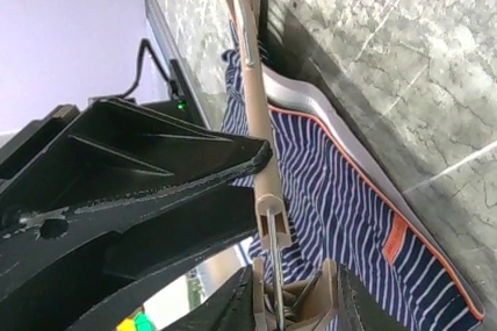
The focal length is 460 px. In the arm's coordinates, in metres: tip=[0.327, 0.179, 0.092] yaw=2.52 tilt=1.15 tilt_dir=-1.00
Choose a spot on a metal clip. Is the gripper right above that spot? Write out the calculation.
Metal clip: pixel (310, 300)
Spot straight below the gripper: (484, 223)
Offset right in the image ≈ 0.000 m
Offset up in the image ≈ -0.011 m
Image right, in the arm's axes = (cos(yaw), sin(yaw)) = (cos(2.52), sin(2.52)) = (-0.813, 0.582)
Image up, in the arm's axes = (-sin(yaw), cos(yaw)) = (-0.582, -0.813)
Move = offset right × image right + offset up × image up = 0.000 × (-0.813, 0.582) + (-0.011) × (-0.582, -0.813) = (0.006, 0.009) m
Target = tip + move = (0.327, 0.179) + (0.006, 0.009) = (0.333, 0.188) m
Distance to move = √(0.006² + 0.009²) = 0.011 m
Lined up (within 0.02 m)? 0.011 < 0.02, so yes
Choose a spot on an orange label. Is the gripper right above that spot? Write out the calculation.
Orange label: pixel (393, 244)
Spot straight below the gripper: (484, 223)
Offset right in the image ≈ -0.047 m
Offset up in the image ≈ -0.035 m
Image right, in the arm's axes = (cos(yaw), sin(yaw)) = (cos(2.52), sin(2.52)) = (-0.813, 0.582)
Image up, in the arm's axes = (-sin(yaw), cos(yaw)) = (-0.582, -0.813)
Move = offset right × image right + offset up × image up = -0.047 × (-0.813, 0.582) + (-0.035) × (-0.582, -0.813) = (0.059, 0.001) m
Target = tip + move = (0.327, 0.179) + (0.059, 0.001) = (0.386, 0.180) m
Distance to move = √(0.059² + 0.001²) = 0.059 m
Lined up (within 0.02 m)? 0.059 ≥ 0.02, so no
